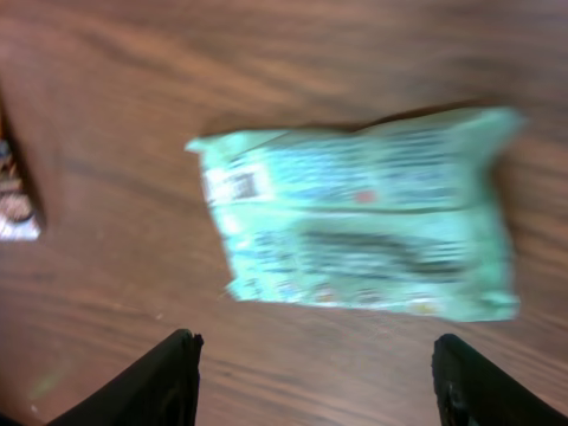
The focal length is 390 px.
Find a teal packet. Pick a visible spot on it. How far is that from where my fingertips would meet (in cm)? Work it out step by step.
Where the fingertips would meet: at (325, 352), depth ~ 9.5 cm
Teal packet: at (357, 214), depth ~ 15.2 cm
Ahead = object depth - fingertip depth = 15.2 - 9.5 = 5.7 cm
Right of the fingertips ~ 1.3 cm
Down from the fingertips ~ -3.3 cm
Distance = sqrt(ahead**2 + right**2 + down**2) = sqrt(5.7**2 + 1.3**2 + (-3.3)**2) = 6.7 cm
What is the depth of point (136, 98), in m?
0.180
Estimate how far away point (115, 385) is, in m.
0.066
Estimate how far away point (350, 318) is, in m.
0.188
